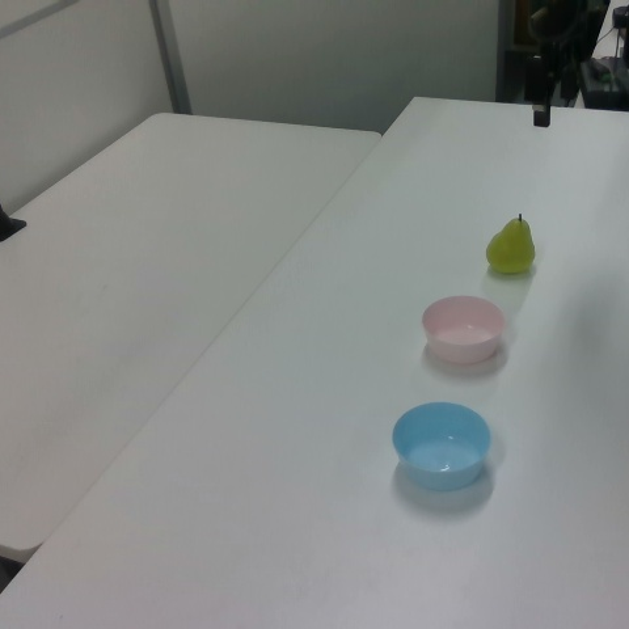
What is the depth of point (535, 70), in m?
1.024
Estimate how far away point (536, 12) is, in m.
1.014
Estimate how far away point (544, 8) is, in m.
1.007
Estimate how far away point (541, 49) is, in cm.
103.6
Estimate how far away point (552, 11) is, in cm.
100.1
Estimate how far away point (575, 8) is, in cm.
100.0
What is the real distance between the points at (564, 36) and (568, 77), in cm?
11.7
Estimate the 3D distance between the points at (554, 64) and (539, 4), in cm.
8.0
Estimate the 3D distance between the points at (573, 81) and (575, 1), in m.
0.146
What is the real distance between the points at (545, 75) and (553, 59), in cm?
3.0
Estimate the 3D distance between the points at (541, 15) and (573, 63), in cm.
11.1
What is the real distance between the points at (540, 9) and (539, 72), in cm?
7.6
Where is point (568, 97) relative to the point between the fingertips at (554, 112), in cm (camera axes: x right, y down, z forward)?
2.5, -2.7, 2.5
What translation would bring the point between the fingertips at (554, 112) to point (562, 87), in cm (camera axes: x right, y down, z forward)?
1.6, -4.0, 1.9
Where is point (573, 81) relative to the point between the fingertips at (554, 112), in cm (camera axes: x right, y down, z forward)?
2.7, -4.4, 0.6
